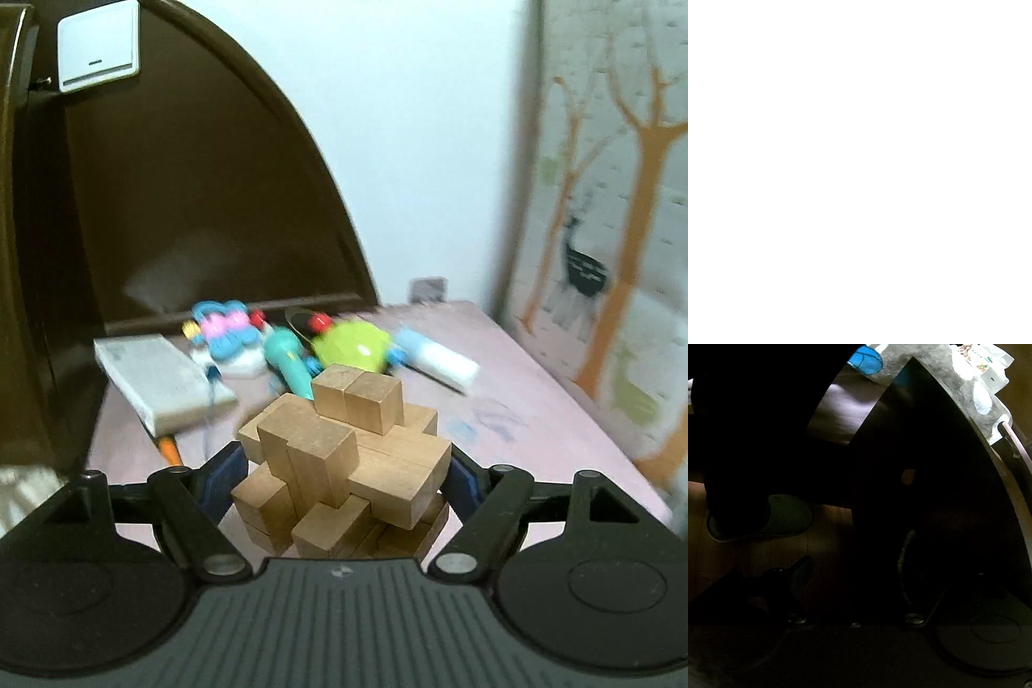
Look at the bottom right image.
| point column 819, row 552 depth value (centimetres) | 49 |
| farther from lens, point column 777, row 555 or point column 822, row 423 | point column 777, row 555 |
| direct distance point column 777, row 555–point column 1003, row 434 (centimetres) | 56 |
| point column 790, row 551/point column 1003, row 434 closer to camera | point column 1003, row 434 |
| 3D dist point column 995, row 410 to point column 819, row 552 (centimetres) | 57 |
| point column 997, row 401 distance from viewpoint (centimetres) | 32 |
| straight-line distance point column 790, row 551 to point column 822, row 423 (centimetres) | 30 |
